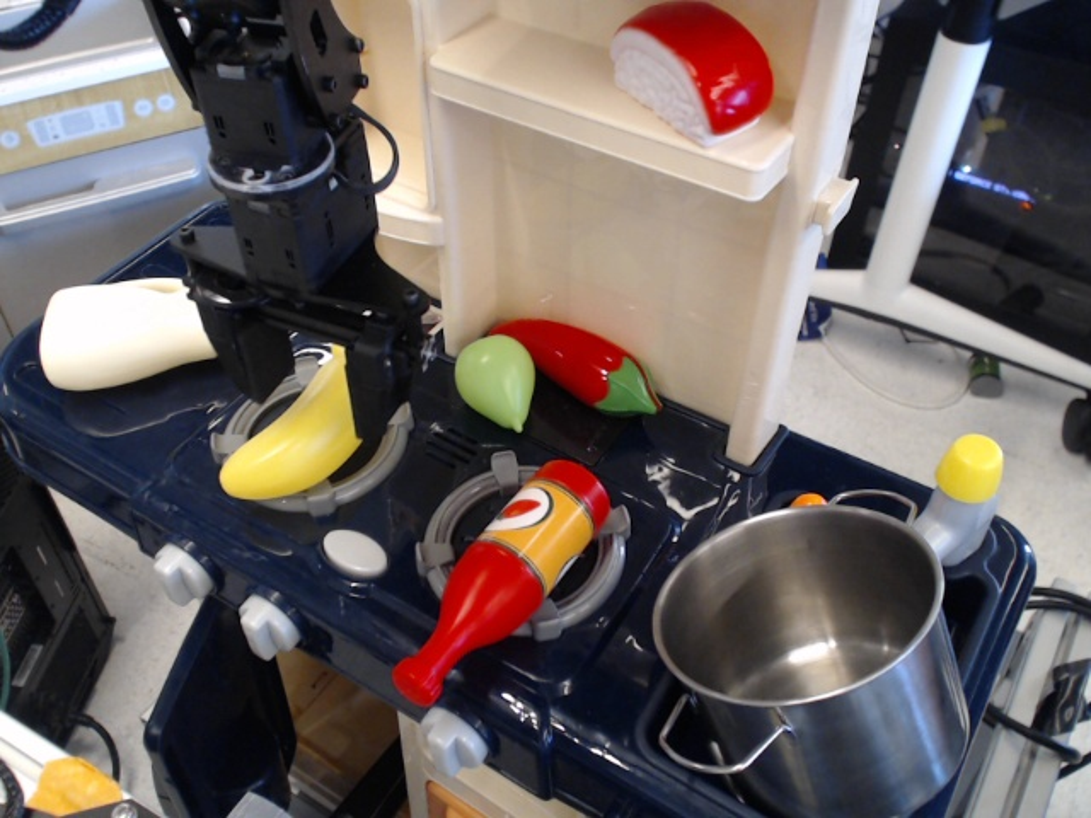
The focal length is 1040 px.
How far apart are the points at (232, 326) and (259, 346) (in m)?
0.022
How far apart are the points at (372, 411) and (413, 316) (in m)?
0.048
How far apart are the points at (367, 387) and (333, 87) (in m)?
0.104
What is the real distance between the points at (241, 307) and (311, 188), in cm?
7.6
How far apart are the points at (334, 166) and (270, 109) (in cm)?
3.2
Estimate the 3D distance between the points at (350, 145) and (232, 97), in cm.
4.9
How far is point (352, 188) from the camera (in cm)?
35.3
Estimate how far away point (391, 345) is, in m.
0.360
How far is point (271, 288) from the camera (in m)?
0.352
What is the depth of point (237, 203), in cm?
33.4
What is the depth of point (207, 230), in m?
0.376
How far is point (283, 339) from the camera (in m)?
0.413
